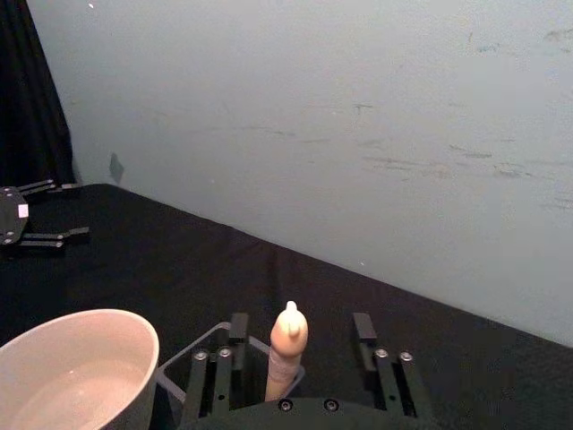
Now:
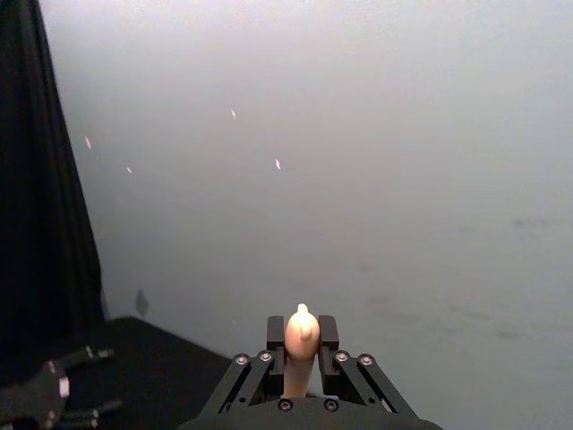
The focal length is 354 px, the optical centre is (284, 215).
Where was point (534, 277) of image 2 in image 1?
[556, 105]
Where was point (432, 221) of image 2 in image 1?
[449, 43]
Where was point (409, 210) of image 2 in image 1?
[423, 30]
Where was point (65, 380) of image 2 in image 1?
[24, 206]
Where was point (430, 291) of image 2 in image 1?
[431, 131]
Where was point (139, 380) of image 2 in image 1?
[112, 233]
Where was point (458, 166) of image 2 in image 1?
out of view
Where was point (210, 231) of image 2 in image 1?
[188, 76]
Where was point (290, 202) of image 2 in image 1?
[282, 30]
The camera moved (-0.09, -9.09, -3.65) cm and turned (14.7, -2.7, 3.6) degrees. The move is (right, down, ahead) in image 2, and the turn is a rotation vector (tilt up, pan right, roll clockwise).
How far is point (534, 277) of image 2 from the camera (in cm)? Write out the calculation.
Match in image 1: (556, 105)
Lens distortion: small
Without the rotation = (556, 105) rotated by (-14.7, 2.7, -3.6) degrees = (564, 180)
Disparity in y = 180 − 277 = -97 px
Pixels from centre = 180 − 215 = -35 px
Depth = (focal length × move down − pixels from centre × move ahead) / disparity = (354 × (-9.09) − (-35) × (-3.65)) / (-97) = (-3217.86 − 127.75) / (-97) = -3345.61 / (-97) = 34.5 cm
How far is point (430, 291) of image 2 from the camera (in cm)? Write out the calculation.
Match in image 1: (431, 131)
Lens distortion: small
Without the rotation = (431, 131) rotated by (-14.7, 2.7, -3.6) degrees = (443, 213)
Disparity in y = 213 − 291 = -78 px
Pixels from centre = 213 − 215 = -2 px
Depth = (focal length × move down − pixels from centre × move ahead) / disparity = (354 × (-9.09) − (-2) × (-3.65)) / (-78) = (-3217.86 − 7.3) / (-78) = -3225.16 / (-78) = 41.3 cm
